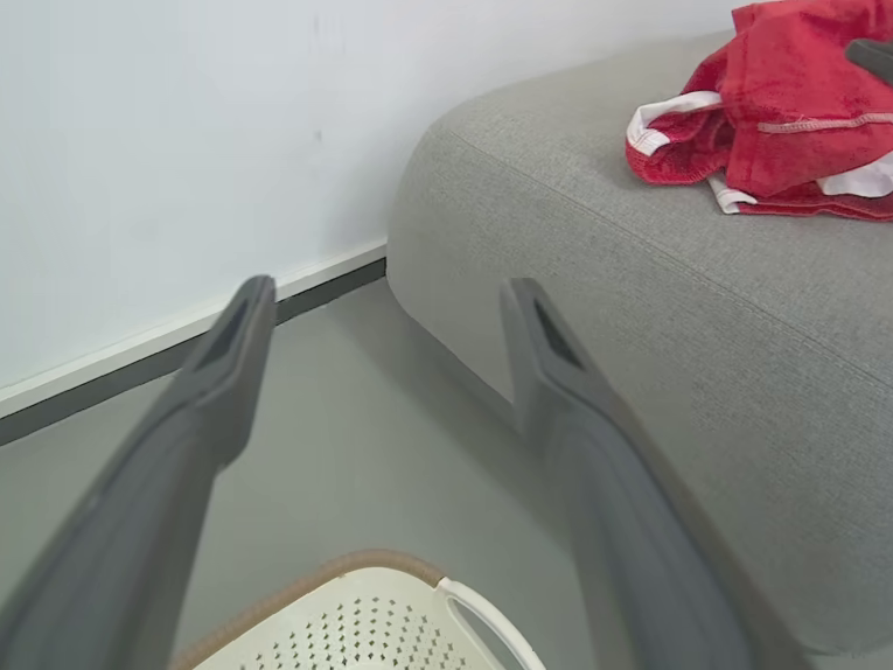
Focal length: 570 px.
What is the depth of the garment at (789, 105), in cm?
41.0
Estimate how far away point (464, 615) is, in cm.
39.6
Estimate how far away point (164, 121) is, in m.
0.526
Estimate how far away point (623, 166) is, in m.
0.472
